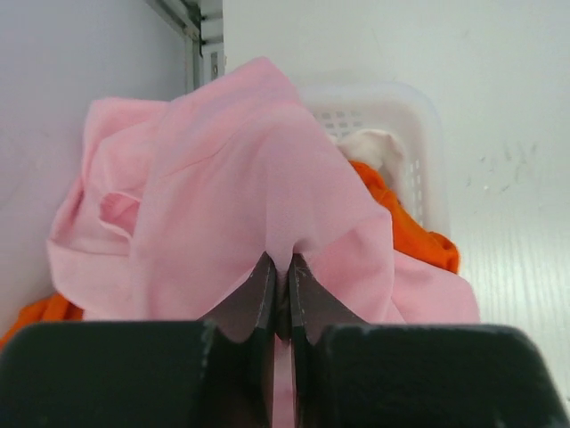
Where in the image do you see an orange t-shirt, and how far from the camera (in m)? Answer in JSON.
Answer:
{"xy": [405, 232], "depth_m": 0.186}

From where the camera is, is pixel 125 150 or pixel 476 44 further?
pixel 476 44

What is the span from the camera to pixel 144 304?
0.179 metres

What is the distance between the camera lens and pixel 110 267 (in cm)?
21.5

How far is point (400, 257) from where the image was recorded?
18.1 centimetres

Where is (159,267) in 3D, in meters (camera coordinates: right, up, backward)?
(-0.066, -0.025, -0.181)

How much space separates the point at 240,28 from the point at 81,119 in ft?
0.639

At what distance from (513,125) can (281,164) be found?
0.242 meters

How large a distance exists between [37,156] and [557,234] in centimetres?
40.4

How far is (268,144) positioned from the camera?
0.174 m

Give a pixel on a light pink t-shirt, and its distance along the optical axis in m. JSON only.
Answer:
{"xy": [232, 186], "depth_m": 0.176}

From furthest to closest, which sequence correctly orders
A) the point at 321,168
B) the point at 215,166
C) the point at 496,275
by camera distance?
the point at 496,275, the point at 215,166, the point at 321,168

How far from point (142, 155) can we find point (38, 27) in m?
0.123

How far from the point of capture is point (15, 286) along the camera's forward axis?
0.226 meters

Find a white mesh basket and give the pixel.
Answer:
(419, 134)

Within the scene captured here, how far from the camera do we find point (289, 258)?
139 mm

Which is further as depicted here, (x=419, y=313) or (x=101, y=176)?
(x=101, y=176)

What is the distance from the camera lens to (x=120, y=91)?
32.5 centimetres

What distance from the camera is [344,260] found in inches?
6.42

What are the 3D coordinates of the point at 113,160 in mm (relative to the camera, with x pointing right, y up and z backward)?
(-117, 39, -234)
